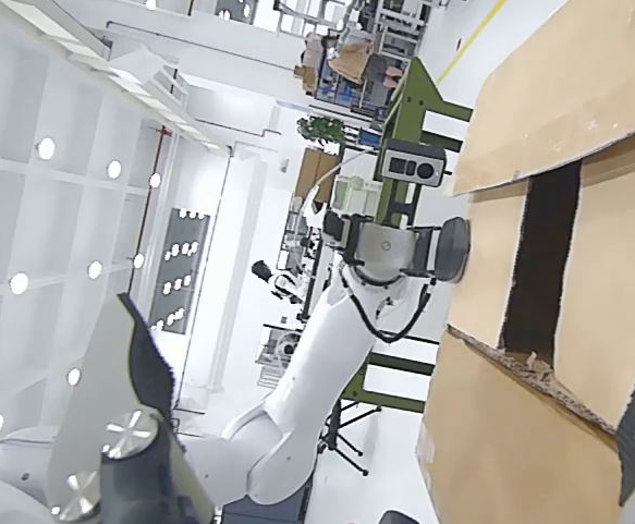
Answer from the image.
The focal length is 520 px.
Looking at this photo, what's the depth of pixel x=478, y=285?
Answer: 39.7 cm.
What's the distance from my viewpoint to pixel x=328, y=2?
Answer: 575.6 cm.
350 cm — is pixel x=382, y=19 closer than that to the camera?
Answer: No.
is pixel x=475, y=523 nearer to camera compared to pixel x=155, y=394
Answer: No.
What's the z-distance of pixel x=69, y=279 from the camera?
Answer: 689.0 cm.
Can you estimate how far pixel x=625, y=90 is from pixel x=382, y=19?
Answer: 559.1 cm.
